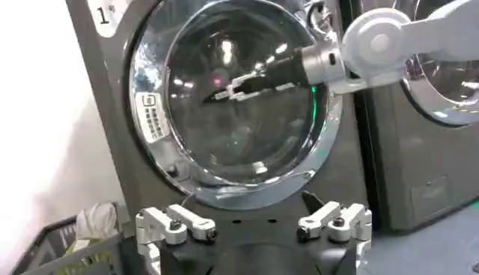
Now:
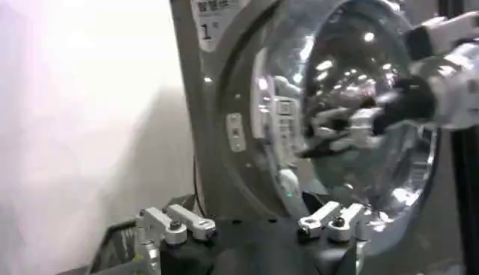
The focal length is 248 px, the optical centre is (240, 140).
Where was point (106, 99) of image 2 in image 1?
[28, 92]
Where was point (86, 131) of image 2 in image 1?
[6, 128]
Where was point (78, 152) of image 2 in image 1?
out of view
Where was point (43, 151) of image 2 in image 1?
out of view
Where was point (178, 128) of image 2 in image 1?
hidden
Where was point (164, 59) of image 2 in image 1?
hidden
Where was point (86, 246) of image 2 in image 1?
[21, 251]
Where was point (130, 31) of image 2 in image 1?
[47, 14]
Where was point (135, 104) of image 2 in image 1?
[64, 95]
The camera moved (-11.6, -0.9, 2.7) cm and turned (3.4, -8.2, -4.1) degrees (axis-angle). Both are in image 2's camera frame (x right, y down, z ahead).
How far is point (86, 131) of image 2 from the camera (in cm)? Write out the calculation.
Same point in image 1: (6, 128)
Lens distortion: small
Corrected for the turn = (6, 128) rotated by (-3.4, 8.2, 4.1) degrees = (67, 130)
Disparity in x = 67 - 86 = -19 px
Pixels from centre = 67 - 240 = -173 px
Depth = (focal length * move right - pixels from centre * move ahead) / disparity = (248 * (-11.6) - (-173) * 2.7) / (-19) = (-2876.8 - (-467.1)) / (-19) = -2409.7 / (-19) = 126.8 cm
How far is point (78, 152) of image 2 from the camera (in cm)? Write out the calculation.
Same point in image 1: out of view, so can't triangulate
Estimated depth: about 124.3 cm
